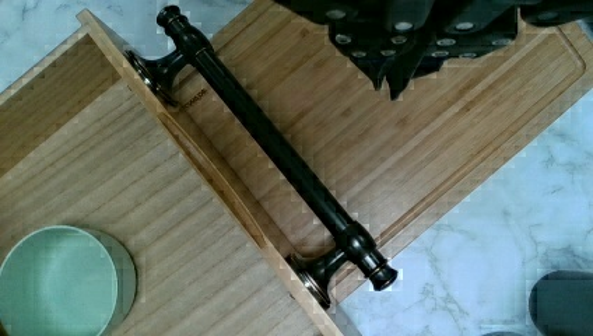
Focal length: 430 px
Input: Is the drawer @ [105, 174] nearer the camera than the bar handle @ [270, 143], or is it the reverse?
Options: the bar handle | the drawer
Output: the bar handle
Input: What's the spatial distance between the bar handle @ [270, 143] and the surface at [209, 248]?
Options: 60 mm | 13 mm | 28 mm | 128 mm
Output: 128 mm
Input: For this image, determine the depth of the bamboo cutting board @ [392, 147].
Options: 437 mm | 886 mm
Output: 437 mm
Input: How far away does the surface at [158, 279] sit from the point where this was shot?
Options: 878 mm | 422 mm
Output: 422 mm
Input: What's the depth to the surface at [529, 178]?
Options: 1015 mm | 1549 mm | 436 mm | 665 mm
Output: 436 mm
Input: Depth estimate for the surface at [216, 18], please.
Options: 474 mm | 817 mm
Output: 474 mm
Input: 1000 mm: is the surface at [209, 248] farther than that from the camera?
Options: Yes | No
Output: No
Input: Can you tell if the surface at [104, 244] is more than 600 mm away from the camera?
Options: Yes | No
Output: No
